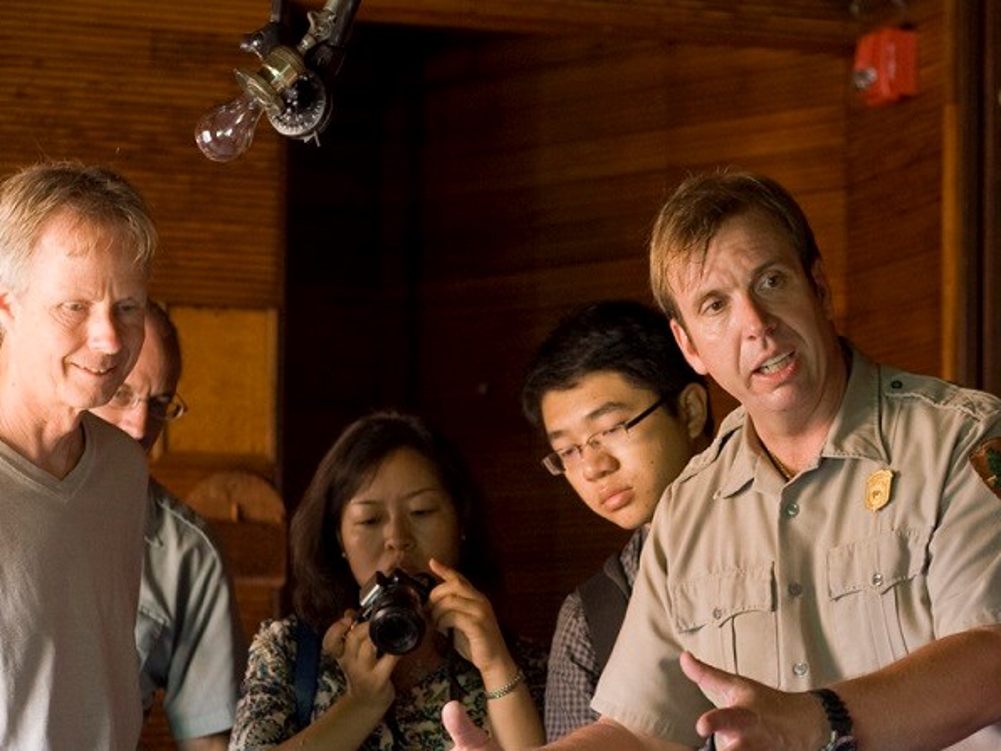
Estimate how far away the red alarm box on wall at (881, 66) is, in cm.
468.4
